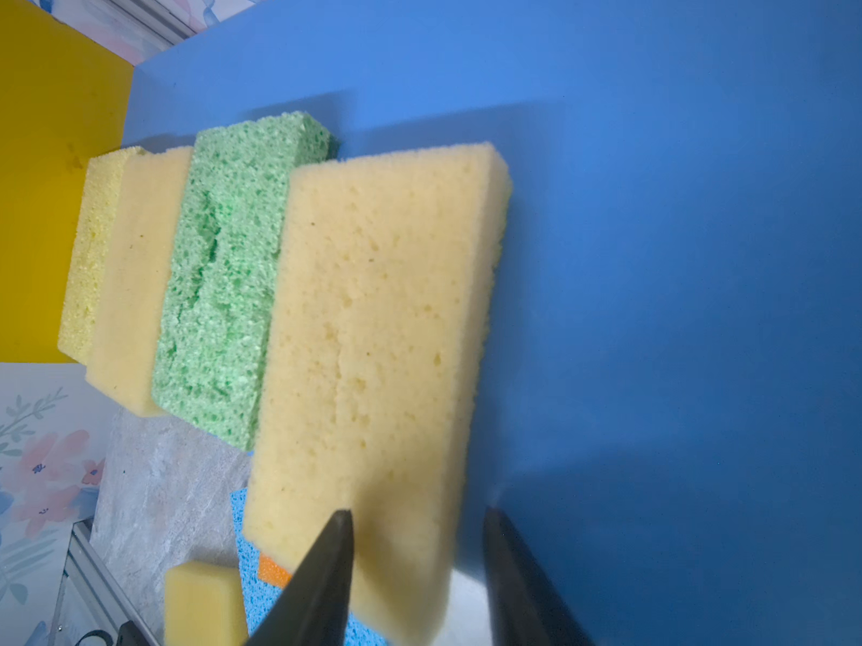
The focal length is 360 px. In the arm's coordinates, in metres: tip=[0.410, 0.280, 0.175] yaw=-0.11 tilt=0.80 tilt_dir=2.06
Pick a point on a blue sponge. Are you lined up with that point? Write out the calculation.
Blue sponge: at (256, 593)
Where the gripper would land if lowered vertically: (413, 529)
Offset right in the image: about -0.252 m
Offset up in the image: about -0.135 m
Image right, in the arm's axes = (cos(yaw), sin(yaw)) = (cos(-0.11), sin(-0.11)) = (0.994, -0.110)
Image up, in the arm's axes = (-sin(yaw), cos(yaw)) = (0.110, 0.994)
Move = offset right * image right + offset up * image up = -0.252 * (0.994, -0.110) + (-0.135) * (0.110, 0.994) = (-0.265, -0.106) m
Target = tip + move = (0.410, 0.280) + (-0.265, -0.106) = (0.145, 0.174) m
Length of the move = sqrt((-0.265)^2 + (-0.106)^2) = 0.285 m
Lined up (within 0.02 m)? 0.285 >= 0.02, so no
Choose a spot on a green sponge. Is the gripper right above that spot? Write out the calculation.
Green sponge: at (209, 362)
Where the gripper would land if lowered vertically: (413, 529)
Offset right in the image: about -0.088 m
Offset up in the image: about 0.045 m
Image right, in the arm's axes = (cos(yaw), sin(yaw)) = (cos(-0.11), sin(-0.11)) = (0.994, -0.110)
Image up, in the arm's axes = (-sin(yaw), cos(yaw)) = (0.110, 0.994)
Move = offset right * image right + offset up * image up = -0.088 * (0.994, -0.110) + 0.045 * (0.110, 0.994) = (-0.083, 0.054) m
Target = tip + move = (0.410, 0.280) + (-0.083, 0.054) = (0.327, 0.334) m
Length of the move = sqrt((-0.083)^2 + 0.054^2) = 0.099 m
Lined up (within 0.02 m)? 0.099 >= 0.02, so no
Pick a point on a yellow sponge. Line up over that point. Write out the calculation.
Yellow sponge: at (105, 169)
Where the gripper would land if lowered vertically: (413, 529)
Offset right in the image: about -0.217 m
Offset up in the image: about 0.160 m
Image right, in the arm's axes = (cos(yaw), sin(yaw)) = (cos(-0.11), sin(-0.11)) = (0.994, -0.110)
Image up, in the arm's axes = (-sin(yaw), cos(yaw)) = (0.110, 0.994)
Move = offset right * image right + offset up * image up = -0.217 * (0.994, -0.110) + 0.160 * (0.110, 0.994) = (-0.198, 0.183) m
Target = tip + move = (0.410, 0.280) + (-0.198, 0.183) = (0.212, 0.463) m
Length of the move = sqrt((-0.198)^2 + 0.183^2) = 0.270 m
Already lined up (within 0.02 m)? 0.270 >= 0.02, so no
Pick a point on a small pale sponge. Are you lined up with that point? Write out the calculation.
Small pale sponge: at (119, 369)
Where the gripper would land if lowered vertically: (413, 529)
Offset right in the image: about -0.159 m
Offset up in the image: about 0.043 m
Image right, in the arm's axes = (cos(yaw), sin(yaw)) = (cos(-0.11), sin(-0.11)) = (0.994, -0.110)
Image up, in the arm's axes = (-sin(yaw), cos(yaw)) = (0.110, 0.994)
Move = offset right * image right + offset up * image up = -0.159 * (0.994, -0.110) + 0.043 * (0.110, 0.994) = (-0.153, 0.060) m
Target = tip + move = (0.410, 0.280) + (-0.153, 0.060) = (0.257, 0.340) m
Length of the move = sqrt((-0.153)^2 + 0.060^2) = 0.164 m
Lined up (within 0.02 m)? 0.164 >= 0.02, so no
